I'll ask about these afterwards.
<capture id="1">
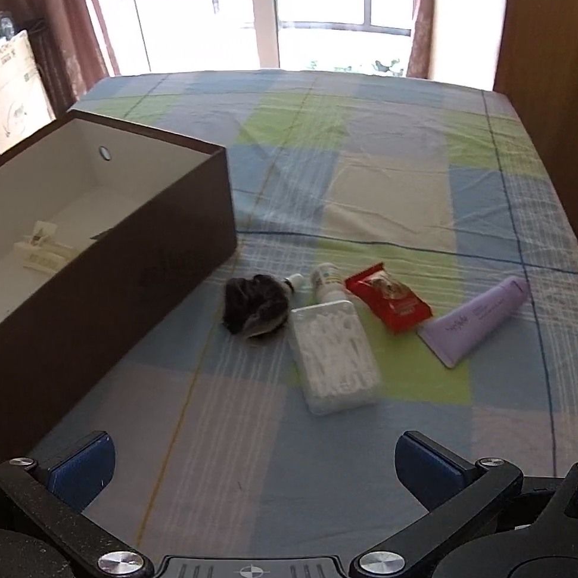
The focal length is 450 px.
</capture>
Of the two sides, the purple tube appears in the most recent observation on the right.
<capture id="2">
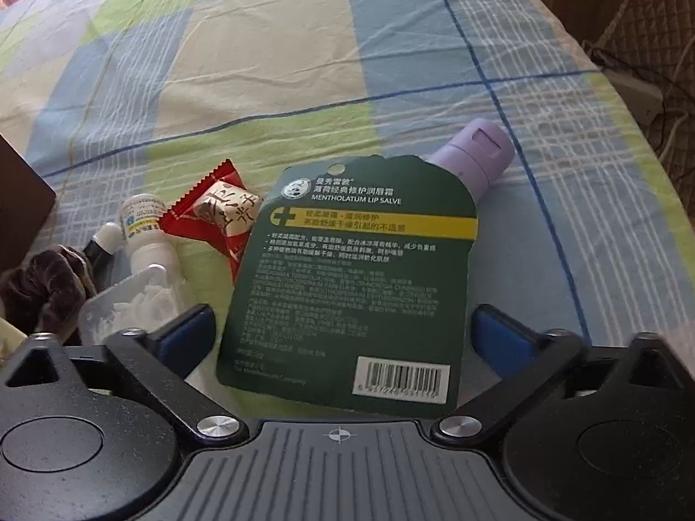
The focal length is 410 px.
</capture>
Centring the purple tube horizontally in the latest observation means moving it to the left.
